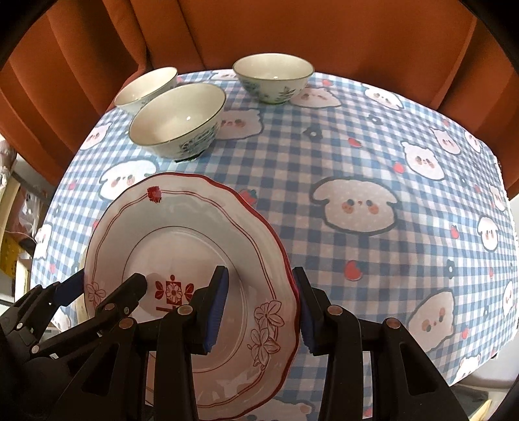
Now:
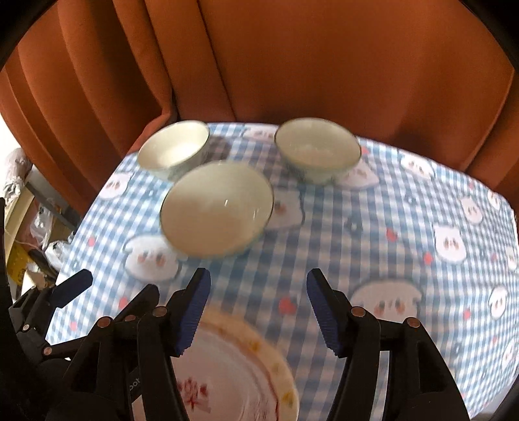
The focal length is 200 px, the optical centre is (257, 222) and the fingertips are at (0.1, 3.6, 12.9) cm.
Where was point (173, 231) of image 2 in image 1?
[140, 136]
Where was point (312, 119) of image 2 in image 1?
[268, 54]
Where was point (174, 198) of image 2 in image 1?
[143, 114]
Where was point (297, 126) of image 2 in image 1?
[255, 59]
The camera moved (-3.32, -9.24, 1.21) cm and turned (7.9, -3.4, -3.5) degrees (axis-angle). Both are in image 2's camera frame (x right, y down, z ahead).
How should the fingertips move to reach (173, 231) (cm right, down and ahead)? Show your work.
Match in image 1: (140, 136)
Lens distortion: too large to triangulate
Estimated depth ≈ 20.7 cm
Right of the camera ≈ -9.3 cm
Down from the camera ≈ 1.0 cm
Offset = (right, down, depth) - fingertips = (-9.3, 1.0, 20.7) - (0.1, 3.6, 12.9) = (-9.4, -2.6, 7.8) cm
If I closed now, would that point be between the fingertips? no
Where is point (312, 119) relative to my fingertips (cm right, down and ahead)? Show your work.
Match in image 1: (268, 54)
Lens distortion: large, but it has little effect on this depth
Corrected for the turn = (268, 54) rotated by (-7.9, 3.4, 3.5) degrees = (287, 97)
Parallax in x = 287 - 312 = -25 px
Pixels from centre = 287 - 257 = 30 px
Depth = (focal length * move right - pixels from centre * move ahead) / parallax = (200 * (-3.32) - 30 * 1.21) / (-25) = (-664 - 36.3) / (-25) = -700.3 / (-25) = 28.0 cm
Right of the camera ≈ 8.6 cm
Down from the camera ≈ -16.3 cm
Offset = (right, down, depth) - fingertips = (8.6, -16.3, 28.0) - (0.1, 3.6, 12.9) = (8.5, -19.9, 15.1) cm
If I closed now, would that point be between the fingertips? no
